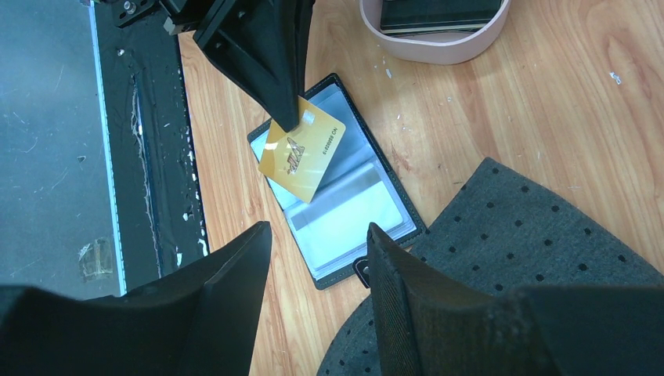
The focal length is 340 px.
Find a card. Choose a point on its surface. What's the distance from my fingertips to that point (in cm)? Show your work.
Where the fingertips would meet: pixel (315, 230), depth ≈ 14.9 cm
Card: pixel (298, 152), depth ≈ 25.0 cm
Forward = object depth - fingertip depth = 25.0 - 14.9 = 10.1 cm
Right of the fingertips ≈ -1.6 cm
Down from the fingertips ≈ -4.4 cm
Distance = √(forward² + right² + down²) = √(10.1² + (-1.6)² + (-4.4)²) = 11.1 cm
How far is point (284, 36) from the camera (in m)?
0.199
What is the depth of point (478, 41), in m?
0.224
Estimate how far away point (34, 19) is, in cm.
47.7
